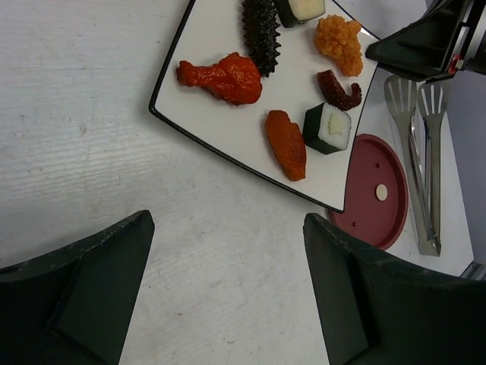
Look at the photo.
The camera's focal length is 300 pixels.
Only counting the approach direction, the plate seen at x=228, y=125 is forward of the fingertip plane by 115 mm.
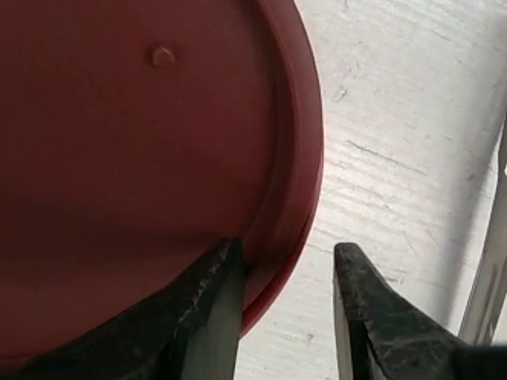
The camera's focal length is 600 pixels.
Only counting the approach direction, the lidded bowl seen at x=61, y=45 is forward of the fingertip plane by 18 mm.
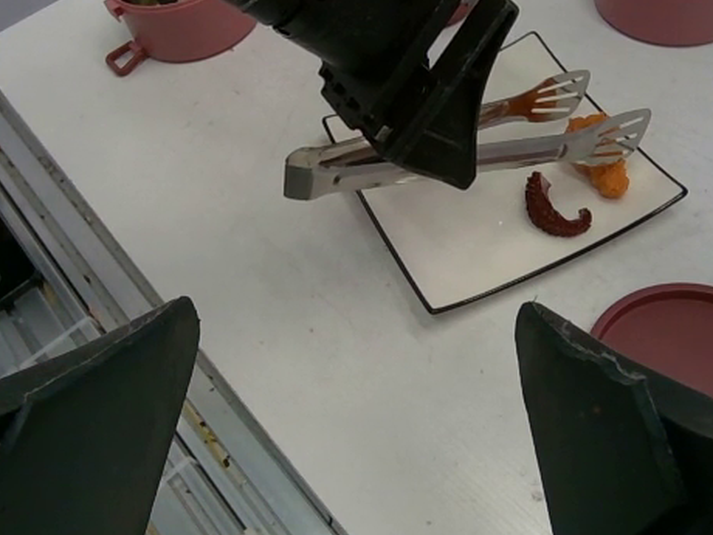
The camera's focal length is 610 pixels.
Only counting the approach direction, the white square plate seen at x=458, y=239 is forward of the fingertip plane by 217 mm.
